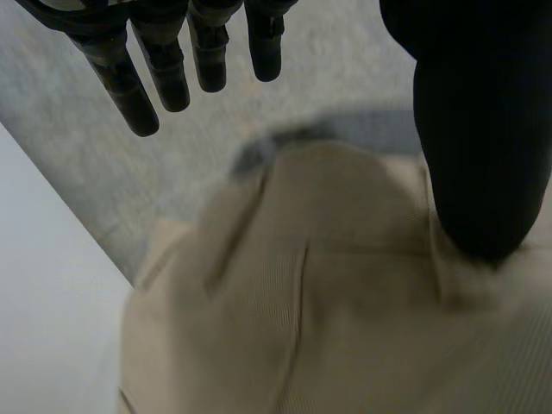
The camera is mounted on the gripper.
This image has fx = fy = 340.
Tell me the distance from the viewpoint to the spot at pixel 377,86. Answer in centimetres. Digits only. 51.1
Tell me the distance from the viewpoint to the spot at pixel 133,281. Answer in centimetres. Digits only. 47.4
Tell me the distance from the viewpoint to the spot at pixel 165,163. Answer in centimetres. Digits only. 46.4
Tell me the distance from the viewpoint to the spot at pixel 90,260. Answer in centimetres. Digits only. 41.4
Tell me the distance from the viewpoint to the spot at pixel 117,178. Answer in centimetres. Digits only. 45.4
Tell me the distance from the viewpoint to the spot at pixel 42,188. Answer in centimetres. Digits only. 41.3
